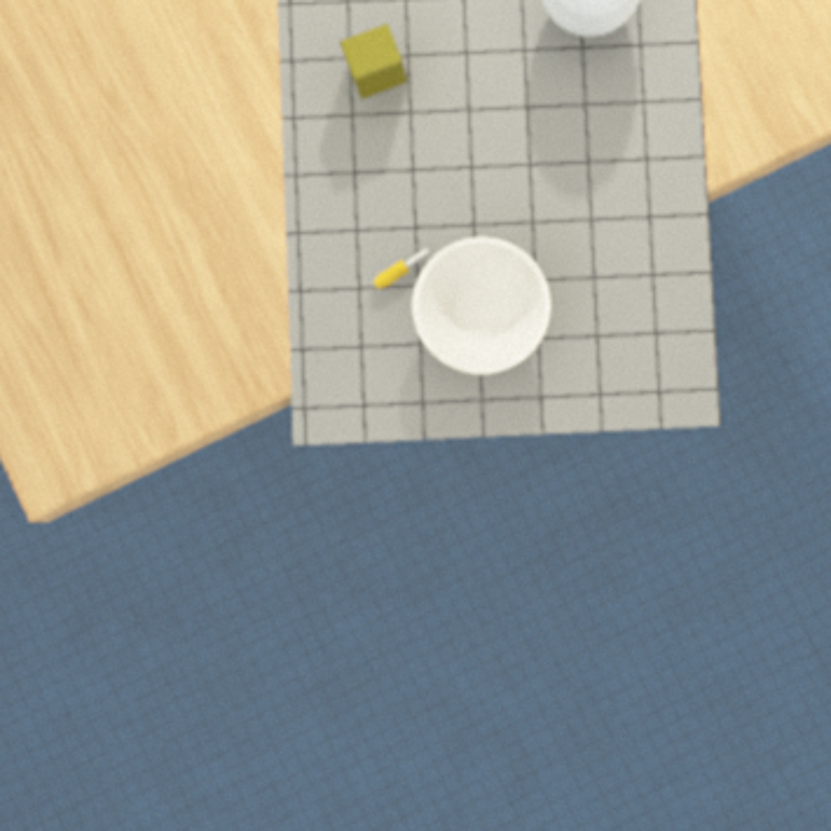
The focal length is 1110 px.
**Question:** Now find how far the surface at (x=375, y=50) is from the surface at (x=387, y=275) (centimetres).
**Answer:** 14.1

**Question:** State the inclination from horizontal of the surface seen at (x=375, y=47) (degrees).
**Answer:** 0

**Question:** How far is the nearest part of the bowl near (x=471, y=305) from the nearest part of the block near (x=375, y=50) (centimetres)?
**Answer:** 11.9

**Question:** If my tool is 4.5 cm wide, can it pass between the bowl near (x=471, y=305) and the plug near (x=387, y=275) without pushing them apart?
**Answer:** nope

